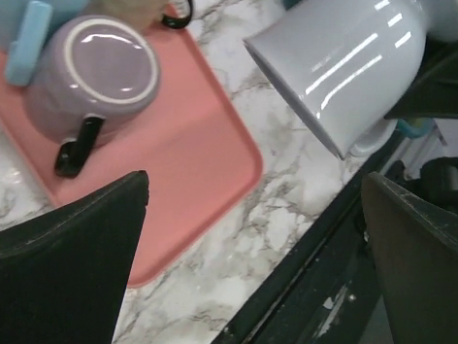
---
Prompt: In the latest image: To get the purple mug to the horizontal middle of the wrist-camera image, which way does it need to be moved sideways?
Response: right

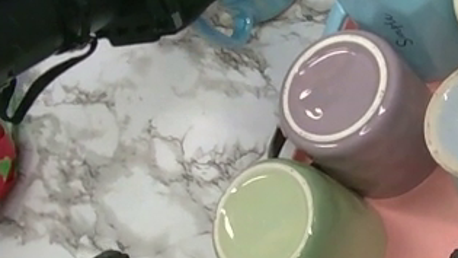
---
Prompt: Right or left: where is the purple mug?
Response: right

